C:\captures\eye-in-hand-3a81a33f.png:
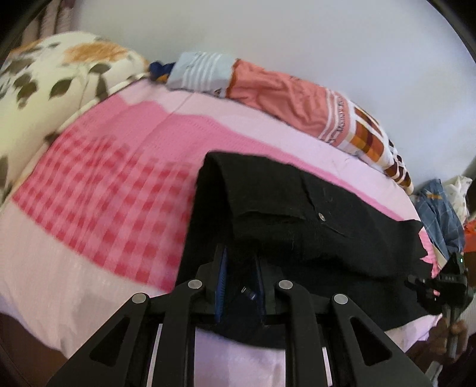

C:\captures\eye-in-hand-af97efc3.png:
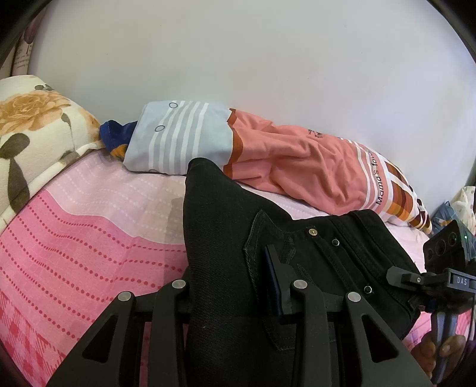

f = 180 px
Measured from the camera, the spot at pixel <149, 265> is 13.7 cm away.
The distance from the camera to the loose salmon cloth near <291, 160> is 28.5 cm.
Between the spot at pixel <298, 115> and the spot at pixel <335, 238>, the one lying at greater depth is the spot at pixel <298, 115>.
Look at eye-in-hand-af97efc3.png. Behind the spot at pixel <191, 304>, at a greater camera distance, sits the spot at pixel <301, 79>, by 24.8 cm.
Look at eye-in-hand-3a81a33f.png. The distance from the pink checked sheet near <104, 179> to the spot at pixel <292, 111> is 43.9 cm.
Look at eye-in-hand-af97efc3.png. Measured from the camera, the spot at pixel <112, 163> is 22.6 cm away.
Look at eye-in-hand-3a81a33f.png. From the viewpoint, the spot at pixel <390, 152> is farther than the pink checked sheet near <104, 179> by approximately 32.6 cm.
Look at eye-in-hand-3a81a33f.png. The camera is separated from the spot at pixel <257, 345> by 13.5 cm.
